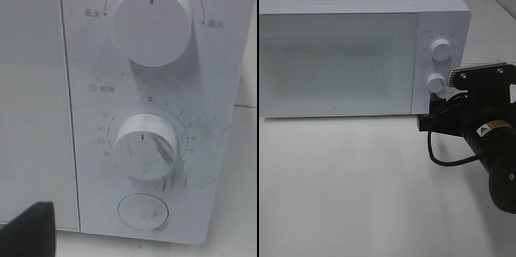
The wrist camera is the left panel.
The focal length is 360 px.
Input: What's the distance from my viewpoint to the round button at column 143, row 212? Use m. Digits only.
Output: 0.26
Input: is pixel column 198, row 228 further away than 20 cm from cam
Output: yes
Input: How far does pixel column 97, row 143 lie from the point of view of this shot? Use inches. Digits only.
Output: 9
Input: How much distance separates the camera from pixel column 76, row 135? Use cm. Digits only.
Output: 23
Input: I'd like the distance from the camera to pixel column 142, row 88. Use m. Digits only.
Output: 0.20
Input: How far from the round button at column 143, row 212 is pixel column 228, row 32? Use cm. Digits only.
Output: 14
